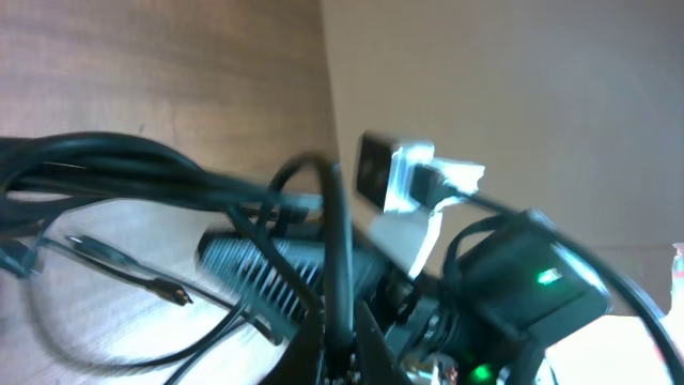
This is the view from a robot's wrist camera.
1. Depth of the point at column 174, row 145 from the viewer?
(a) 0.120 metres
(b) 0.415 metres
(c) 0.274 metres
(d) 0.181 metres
b
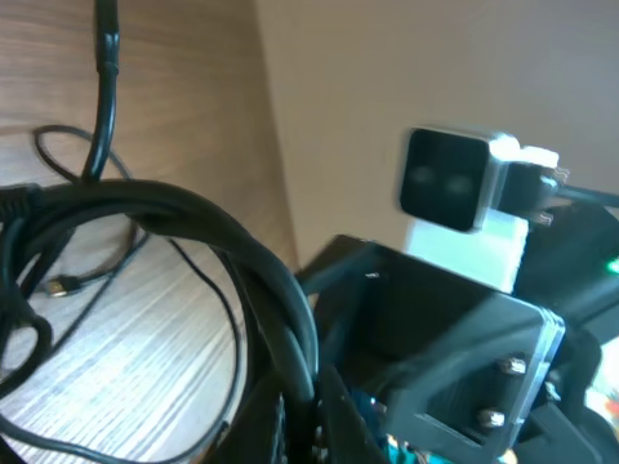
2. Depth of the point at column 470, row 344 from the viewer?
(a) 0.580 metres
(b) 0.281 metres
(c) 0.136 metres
c
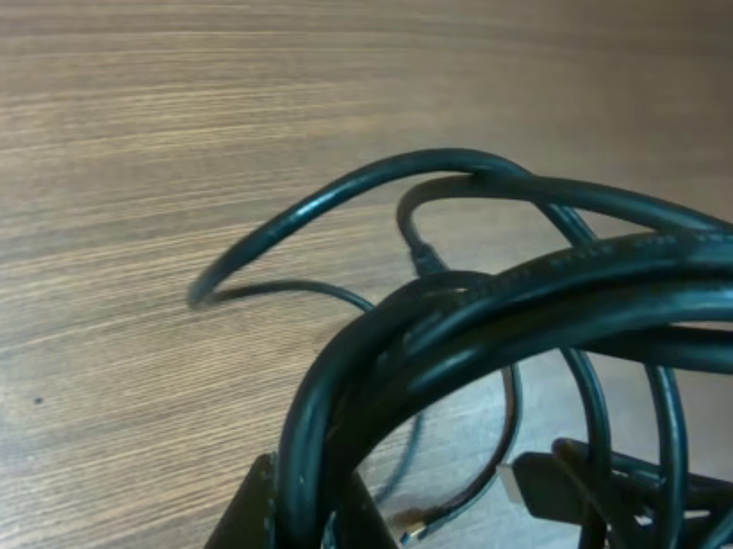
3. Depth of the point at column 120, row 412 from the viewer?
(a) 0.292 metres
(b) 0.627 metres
a
